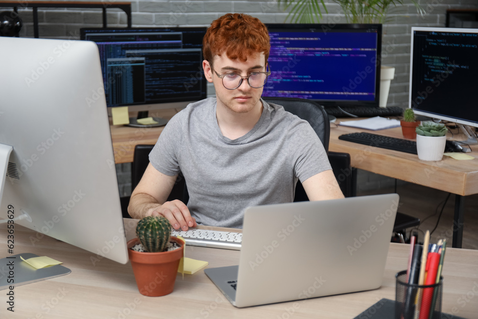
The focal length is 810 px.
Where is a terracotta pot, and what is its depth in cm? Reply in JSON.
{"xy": [155, 269], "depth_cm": 166.0}
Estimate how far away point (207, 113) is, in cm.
233.2
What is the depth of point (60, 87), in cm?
159.3
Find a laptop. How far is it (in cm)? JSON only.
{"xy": [310, 249], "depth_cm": 163.1}
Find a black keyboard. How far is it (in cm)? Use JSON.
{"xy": [381, 141], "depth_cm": 297.0}
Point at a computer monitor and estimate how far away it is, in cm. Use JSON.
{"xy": [150, 66], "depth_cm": 322.3}
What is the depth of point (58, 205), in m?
1.71
